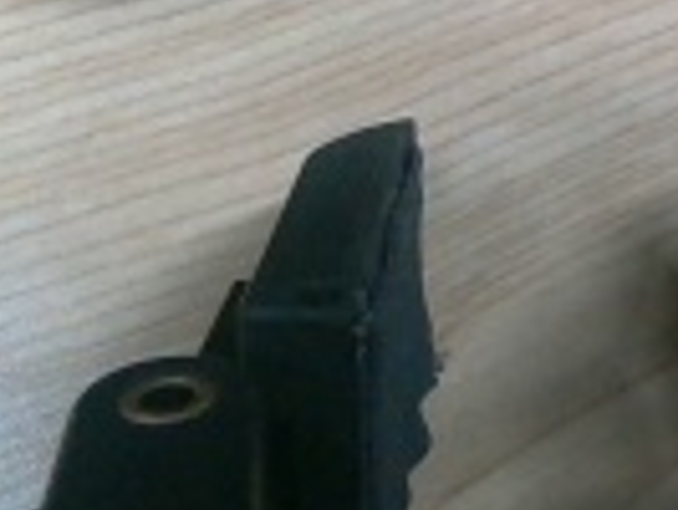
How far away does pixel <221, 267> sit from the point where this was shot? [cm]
I'd estimate 11.7 cm.

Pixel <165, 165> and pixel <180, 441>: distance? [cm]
Best guess: 6.0 cm.

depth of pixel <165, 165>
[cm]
Close to 12.3 cm.

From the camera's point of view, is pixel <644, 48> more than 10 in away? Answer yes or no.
no

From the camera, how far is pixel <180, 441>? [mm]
The depth is 68 mm.

